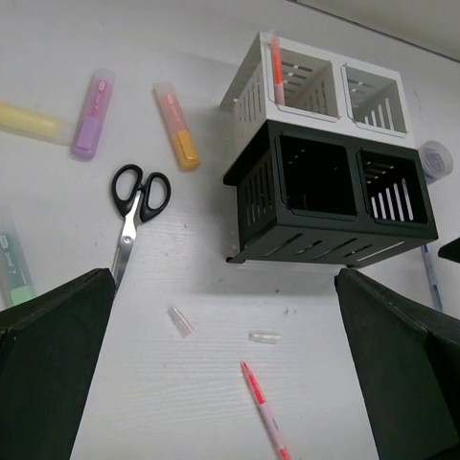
Mirror this picture across its horizontal midline: is the green highlighter seen at (3,240) now right or left of centre? left
With the origin at the pen seen at (261,402) and x increasing to the left in the image, is the green highlighter seen at (3,240)'s x coordinate negative or positive? positive
Once the picture is rotated 180 degrees, which would have the larger top-origin y pixel value, the pen seen at (261,402) or the green highlighter seen at (3,240)? the green highlighter
